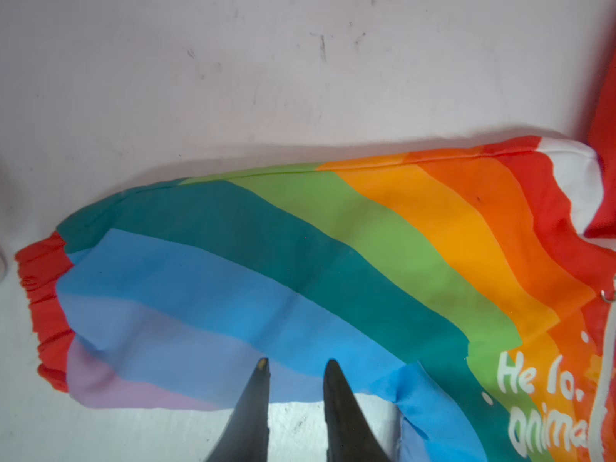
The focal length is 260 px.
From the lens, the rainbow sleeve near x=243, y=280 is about 14 centimetres away.
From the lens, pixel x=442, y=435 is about 17 centimetres away.
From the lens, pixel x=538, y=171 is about 20 centimetres away.
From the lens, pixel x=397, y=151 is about 19 centimetres away.
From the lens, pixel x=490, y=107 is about 21 centimetres away.
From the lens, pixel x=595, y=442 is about 23 centimetres away.
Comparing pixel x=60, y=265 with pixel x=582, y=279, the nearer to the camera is pixel x=60, y=265.
